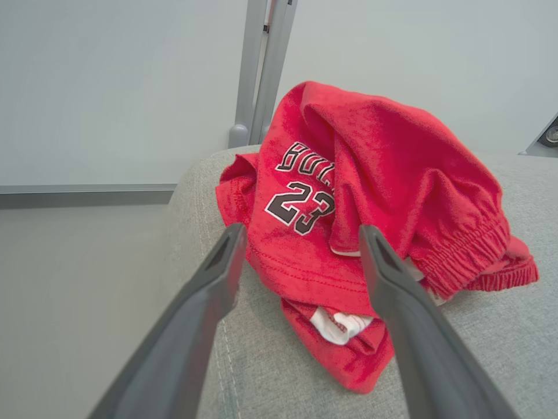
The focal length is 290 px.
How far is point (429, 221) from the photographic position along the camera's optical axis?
0.149 metres

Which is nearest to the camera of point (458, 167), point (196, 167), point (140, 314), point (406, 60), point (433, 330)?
point (433, 330)

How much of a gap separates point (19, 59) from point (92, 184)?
0.254 m

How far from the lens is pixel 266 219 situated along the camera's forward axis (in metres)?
0.159

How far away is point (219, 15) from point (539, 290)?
555 mm

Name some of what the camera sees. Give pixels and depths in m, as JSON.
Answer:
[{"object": "clothing", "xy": [385, 174], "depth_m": 0.151}]

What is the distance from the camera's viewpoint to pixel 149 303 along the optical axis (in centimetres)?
52.6

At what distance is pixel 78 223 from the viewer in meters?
0.616

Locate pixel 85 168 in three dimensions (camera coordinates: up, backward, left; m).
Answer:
(0.082, -0.581, 0.388)

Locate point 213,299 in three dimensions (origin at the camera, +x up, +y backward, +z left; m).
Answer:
(-0.025, -0.079, 0.018)

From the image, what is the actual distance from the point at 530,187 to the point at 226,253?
47.7cm

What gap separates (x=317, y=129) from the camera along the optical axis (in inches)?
6.73

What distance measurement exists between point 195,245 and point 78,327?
1.215ft

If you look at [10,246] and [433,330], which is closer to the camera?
[433,330]

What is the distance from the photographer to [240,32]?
1.605ft

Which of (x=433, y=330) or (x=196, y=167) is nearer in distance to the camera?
(x=433, y=330)

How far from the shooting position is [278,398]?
164mm

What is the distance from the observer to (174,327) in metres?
0.067
